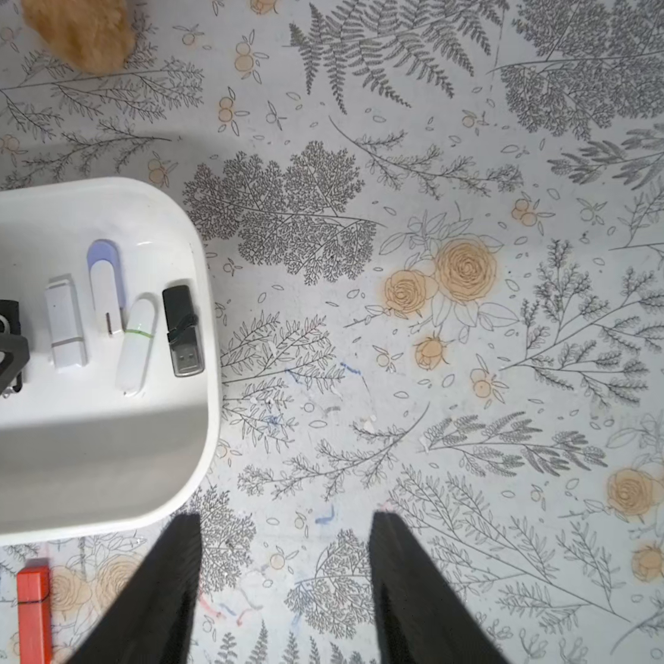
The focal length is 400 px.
Camera frame vertical offset sign from the gripper's centerline for the red flash drive near column 34, row 613: down
the red flash drive near column 34, row 613 L/R of the gripper: left
the red flash drive near column 34, row 613 depth along approach from the fingertips (cm): 8.0
